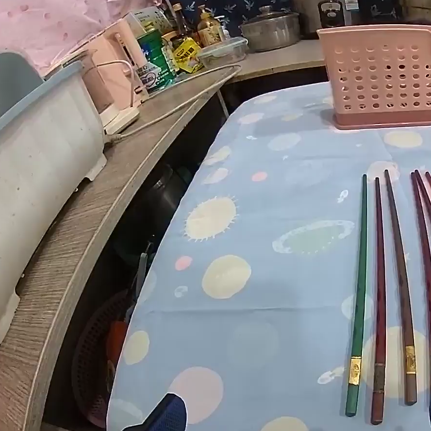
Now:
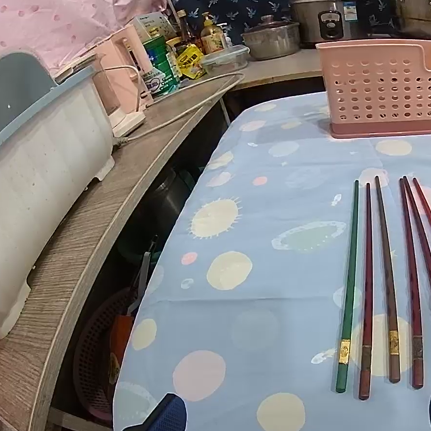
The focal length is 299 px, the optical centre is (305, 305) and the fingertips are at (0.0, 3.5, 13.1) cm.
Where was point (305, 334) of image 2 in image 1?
[310, 349]
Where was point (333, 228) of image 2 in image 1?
[339, 228]
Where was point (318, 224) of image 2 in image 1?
[323, 224]
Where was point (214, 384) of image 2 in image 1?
[211, 405]
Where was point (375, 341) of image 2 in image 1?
[389, 358]
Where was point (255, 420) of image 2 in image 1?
out of view
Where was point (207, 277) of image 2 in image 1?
[203, 285]
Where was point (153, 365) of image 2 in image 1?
[145, 382]
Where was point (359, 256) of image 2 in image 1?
[369, 260]
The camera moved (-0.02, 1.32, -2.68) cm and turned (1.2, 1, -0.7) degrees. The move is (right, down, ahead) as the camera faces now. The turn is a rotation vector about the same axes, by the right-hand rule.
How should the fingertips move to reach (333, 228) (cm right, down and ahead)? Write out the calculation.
Match in image 1: (339, 228)
Lens distortion: small
Without the rotation = (339, 228) rotated by (-1.2, -1, 0.7) degrees = (334, 235)
Shift in y = 235 − 228 = 7 px, too small to triangulate
Estimated depth ≈ 29.2 cm
Right of the camera ≈ 2.8 cm
Down from the camera ≈ -7.7 cm
From the fingertips = (right, down, depth) − fingertips = (2.8, -7.7, 29.2) − (0.0, 3.5, 13.1) = (2.8, -11.2, 16.1) cm
Between the fingers? no
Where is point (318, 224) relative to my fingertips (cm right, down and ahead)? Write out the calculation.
Match in image 1: (323, 224)
Lens distortion: small
Without the rotation = (323, 224) rotated by (-1.2, -1, 0.7) degrees = (319, 231)
Shift in y = 231 − 224 = 7 px, too small to triangulate
Estimated depth ≈ 29.8 cm
Right of the camera ≈ 1.4 cm
Down from the camera ≈ -8.2 cm
From the fingertips = (right, down, depth) − fingertips = (1.4, -8.2, 29.8) − (0.0, 3.5, 13.1) = (1.4, -11.7, 16.7) cm
Between the fingers? no
